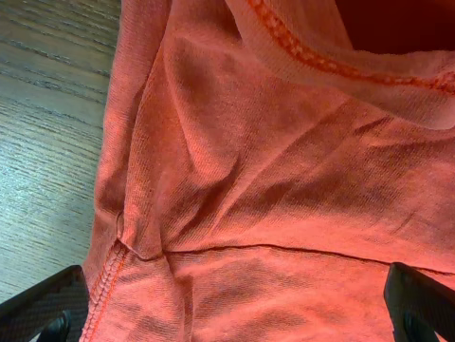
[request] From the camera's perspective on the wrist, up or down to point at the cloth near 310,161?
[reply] Up.
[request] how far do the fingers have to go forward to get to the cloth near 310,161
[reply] 31mm.
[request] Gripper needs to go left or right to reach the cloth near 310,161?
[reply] Right.
